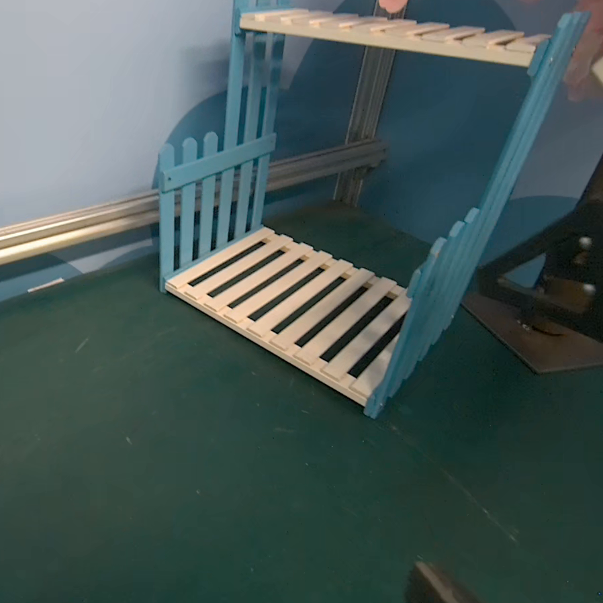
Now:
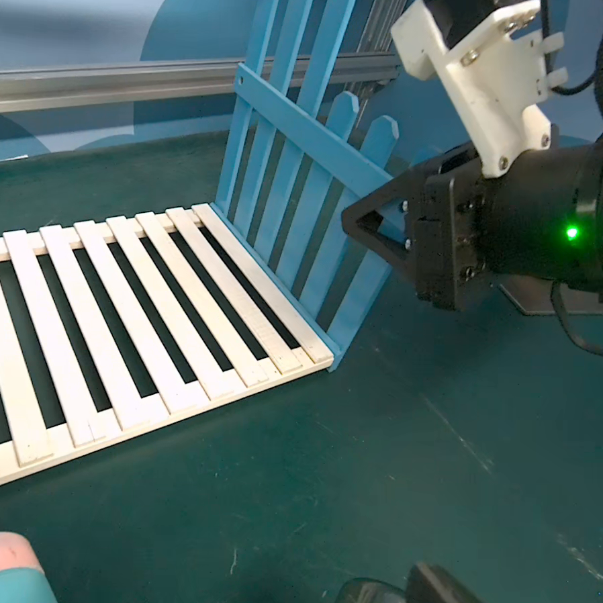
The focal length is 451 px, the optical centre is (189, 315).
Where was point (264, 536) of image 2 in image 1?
out of view
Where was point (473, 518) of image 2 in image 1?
[504, 592]
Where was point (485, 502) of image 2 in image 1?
[515, 574]
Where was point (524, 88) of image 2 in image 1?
moved
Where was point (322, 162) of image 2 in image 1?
moved
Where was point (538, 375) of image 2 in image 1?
[557, 436]
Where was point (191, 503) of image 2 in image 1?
[232, 600]
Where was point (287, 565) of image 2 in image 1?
out of view
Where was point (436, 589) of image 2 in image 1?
on the gripper
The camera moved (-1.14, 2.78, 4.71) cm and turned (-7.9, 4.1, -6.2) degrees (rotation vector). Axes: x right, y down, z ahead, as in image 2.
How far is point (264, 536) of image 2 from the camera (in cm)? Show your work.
Match in image 1: out of view, so can't triangulate
Depth by eye ≈ 26.0 cm
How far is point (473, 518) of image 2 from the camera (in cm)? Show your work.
Match in image 1: (504, 592)
Lens distortion: small, but non-square pixels can throw off triangulation
Depth by eye ≈ 28.8 cm
